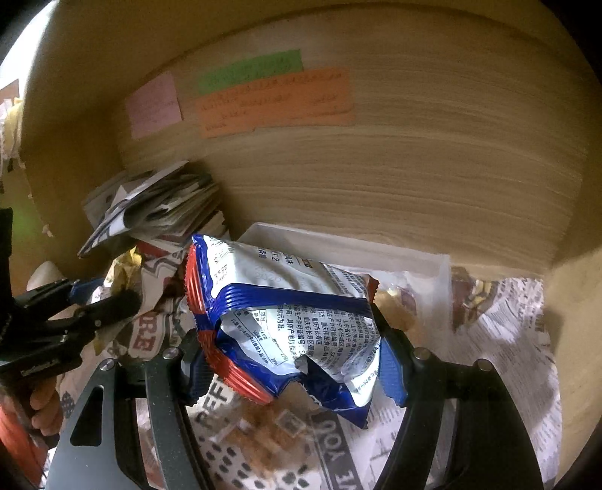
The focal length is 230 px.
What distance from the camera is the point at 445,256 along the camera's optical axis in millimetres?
221

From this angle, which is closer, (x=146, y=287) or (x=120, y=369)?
(x=120, y=369)

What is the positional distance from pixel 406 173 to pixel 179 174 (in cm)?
32.2

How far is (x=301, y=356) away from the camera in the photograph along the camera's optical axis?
0.253 ft

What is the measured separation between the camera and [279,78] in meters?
0.200

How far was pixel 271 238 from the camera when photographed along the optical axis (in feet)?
1.068

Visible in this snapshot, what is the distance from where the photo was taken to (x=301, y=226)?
32.1 cm

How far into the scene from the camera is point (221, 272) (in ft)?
0.295

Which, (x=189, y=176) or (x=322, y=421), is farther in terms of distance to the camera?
(x=189, y=176)

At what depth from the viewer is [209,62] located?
0.202 metres

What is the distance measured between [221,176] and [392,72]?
0.262 meters

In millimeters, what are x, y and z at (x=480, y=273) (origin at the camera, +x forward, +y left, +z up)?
(246, -258, -33)

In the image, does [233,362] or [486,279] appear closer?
[233,362]

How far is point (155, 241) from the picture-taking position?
30.3 cm

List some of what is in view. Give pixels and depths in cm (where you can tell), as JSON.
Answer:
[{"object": "clear plastic bin", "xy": [444, 264]}, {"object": "small snack pack", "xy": [263, 426], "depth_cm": 15.2}, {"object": "printed newspaper-style cloth", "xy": [500, 332]}]

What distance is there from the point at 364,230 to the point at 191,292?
240 mm

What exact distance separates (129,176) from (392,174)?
501 millimetres

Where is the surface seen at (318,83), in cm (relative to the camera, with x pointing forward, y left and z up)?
(19.2, -2.4, 16.8)
